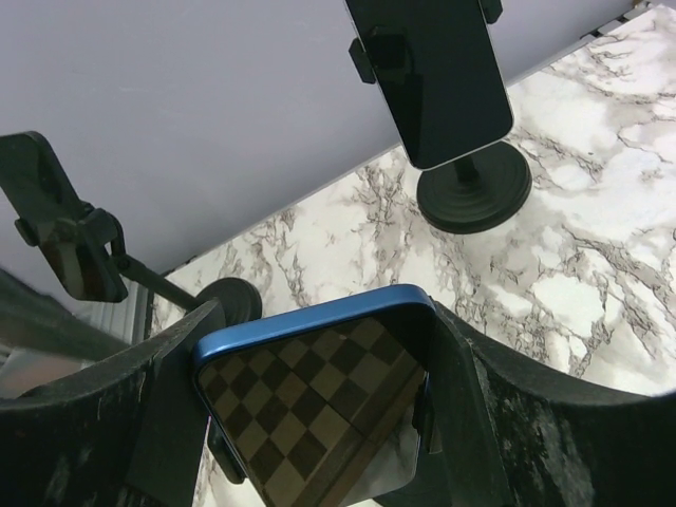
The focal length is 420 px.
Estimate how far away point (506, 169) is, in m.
0.401
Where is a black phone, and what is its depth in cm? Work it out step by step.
Location: (36, 185)
Opposite edges: (10, 135), (92, 300)
Apparent span = √((92 − 10)² + (300 − 135)²) = 184 px
Physical span ≈ 13.9 cm
Distance from the camera = focal length × physical span ÷ apparent span = 420 × 13.9 ÷ 184 = 31.7 cm
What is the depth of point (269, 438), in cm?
12.6
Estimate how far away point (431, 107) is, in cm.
26.3
